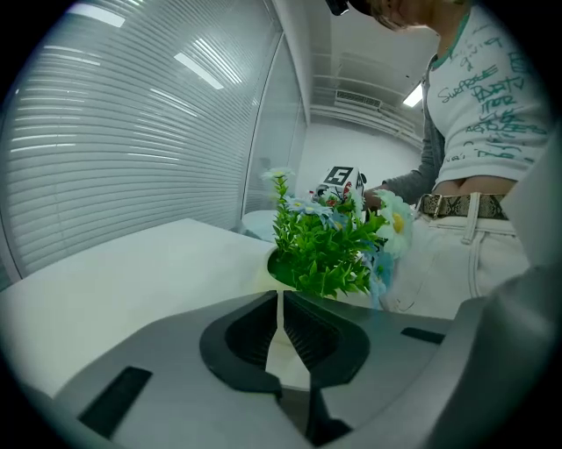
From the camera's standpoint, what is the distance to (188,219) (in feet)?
1.399

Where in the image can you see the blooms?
(397, 223)

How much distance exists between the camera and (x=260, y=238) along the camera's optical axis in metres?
0.536

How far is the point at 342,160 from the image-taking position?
260.8cm

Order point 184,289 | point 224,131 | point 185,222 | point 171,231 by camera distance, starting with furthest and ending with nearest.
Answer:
1. point 224,131
2. point 185,222
3. point 171,231
4. point 184,289

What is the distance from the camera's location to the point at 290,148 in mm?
1705

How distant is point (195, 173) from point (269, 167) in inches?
32.73

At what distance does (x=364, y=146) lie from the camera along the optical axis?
2.443m

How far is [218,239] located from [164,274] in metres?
0.172

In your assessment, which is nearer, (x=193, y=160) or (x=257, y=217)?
(x=193, y=160)

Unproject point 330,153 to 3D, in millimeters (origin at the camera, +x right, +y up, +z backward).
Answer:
(1097, 1610, -2623)

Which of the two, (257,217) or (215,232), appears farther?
(257,217)

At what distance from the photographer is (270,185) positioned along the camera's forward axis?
4.471ft

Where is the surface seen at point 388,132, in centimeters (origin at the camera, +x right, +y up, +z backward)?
(245.1, 212.0, -215.3)

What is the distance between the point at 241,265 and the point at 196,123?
575 mm

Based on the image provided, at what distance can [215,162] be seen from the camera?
585 millimetres

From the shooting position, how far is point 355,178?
0.227m

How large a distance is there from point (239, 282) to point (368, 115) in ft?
11.657
